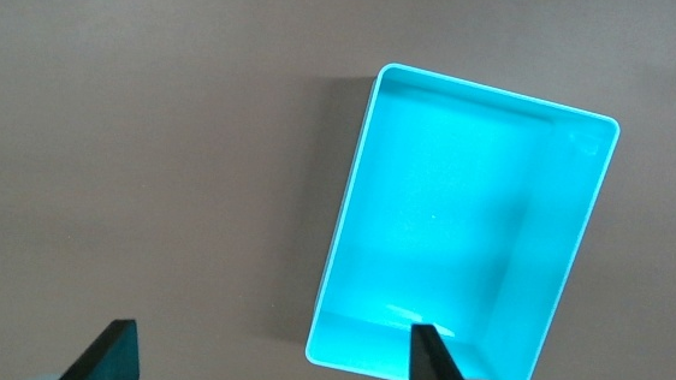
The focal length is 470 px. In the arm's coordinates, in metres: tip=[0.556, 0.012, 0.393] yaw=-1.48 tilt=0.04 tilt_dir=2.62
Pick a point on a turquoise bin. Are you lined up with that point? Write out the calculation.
Turquoise bin: pixel (475, 180)
Spot straight below the gripper: (303, 165)
Offset right in the picture ≈ 0.206 m
Offset up in the picture ≈ -0.021 m
Picture right, in the arm's axes = (cos(yaw), sin(yaw)) = (cos(-1.48), sin(-1.48)) = (0.091, -0.996)
Picture up, in the arm's axes = (-sin(yaw), cos(yaw)) = (0.996, 0.091)
Move = offset right * picture right + offset up * picture up = 0.206 * (0.091, -0.996) + (-0.021) * (0.996, 0.091) = (-0.002, -0.207) m
New position = tip + move = (0.556, 0.012) + (-0.002, -0.207) = (0.554, -0.195) m
Distance to move = sqrt((-0.002)^2 + (-0.207)^2) = 0.207 m
Lined up (within 0.02 m)? 0.207 >= 0.02, so no
